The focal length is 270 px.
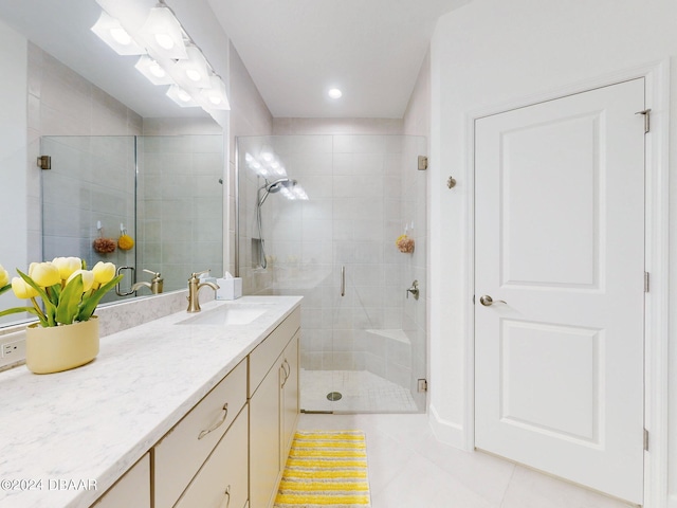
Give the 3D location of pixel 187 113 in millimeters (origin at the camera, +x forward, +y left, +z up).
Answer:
(1457, 799, 743)

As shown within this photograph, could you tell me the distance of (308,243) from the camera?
241cm

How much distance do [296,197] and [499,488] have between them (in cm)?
228

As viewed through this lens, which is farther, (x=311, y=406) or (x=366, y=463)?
(x=311, y=406)

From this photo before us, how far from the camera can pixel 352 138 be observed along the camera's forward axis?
7.72 ft

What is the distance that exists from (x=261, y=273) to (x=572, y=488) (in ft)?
7.44

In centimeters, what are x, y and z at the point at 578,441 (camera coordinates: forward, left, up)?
(136, -118, -93)

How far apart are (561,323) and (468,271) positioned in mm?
491

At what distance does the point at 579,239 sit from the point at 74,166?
2.08 m

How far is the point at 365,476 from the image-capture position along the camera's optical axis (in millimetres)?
1407

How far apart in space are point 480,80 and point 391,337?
1.92 m

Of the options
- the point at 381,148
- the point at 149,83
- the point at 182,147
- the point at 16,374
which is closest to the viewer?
the point at 16,374

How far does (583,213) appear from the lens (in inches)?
52.6

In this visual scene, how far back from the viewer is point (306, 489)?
1.32 meters

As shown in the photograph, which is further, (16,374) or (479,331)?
(479,331)

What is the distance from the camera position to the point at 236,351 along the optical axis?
80 cm

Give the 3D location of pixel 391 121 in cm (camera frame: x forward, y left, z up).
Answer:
(300, -58, 145)

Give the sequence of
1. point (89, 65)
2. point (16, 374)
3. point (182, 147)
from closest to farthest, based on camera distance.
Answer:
point (16, 374) → point (89, 65) → point (182, 147)

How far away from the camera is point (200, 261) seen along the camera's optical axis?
1624 millimetres

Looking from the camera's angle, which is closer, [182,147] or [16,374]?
[16,374]

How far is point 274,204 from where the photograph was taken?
238 centimetres

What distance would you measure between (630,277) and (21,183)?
88.5 inches

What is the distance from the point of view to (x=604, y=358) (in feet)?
4.26
